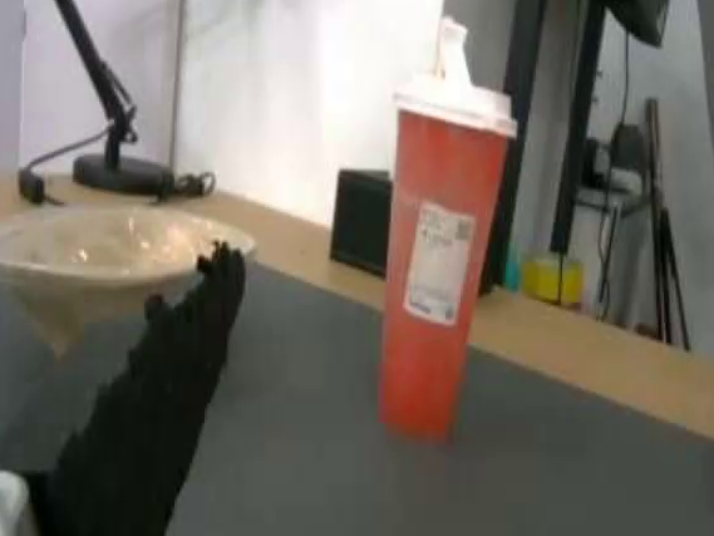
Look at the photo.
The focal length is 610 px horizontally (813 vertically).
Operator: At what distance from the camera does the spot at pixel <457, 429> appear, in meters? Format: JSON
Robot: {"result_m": 0.478}
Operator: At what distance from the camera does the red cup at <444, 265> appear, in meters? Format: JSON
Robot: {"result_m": 0.405}
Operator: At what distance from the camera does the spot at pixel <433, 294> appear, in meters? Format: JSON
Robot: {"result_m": 0.411}
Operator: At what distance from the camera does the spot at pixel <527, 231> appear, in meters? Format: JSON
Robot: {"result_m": 1.315}
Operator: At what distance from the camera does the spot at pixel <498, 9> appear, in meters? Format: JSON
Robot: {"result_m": 1.044}
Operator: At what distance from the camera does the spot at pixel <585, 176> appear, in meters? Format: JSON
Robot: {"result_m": 1.933}
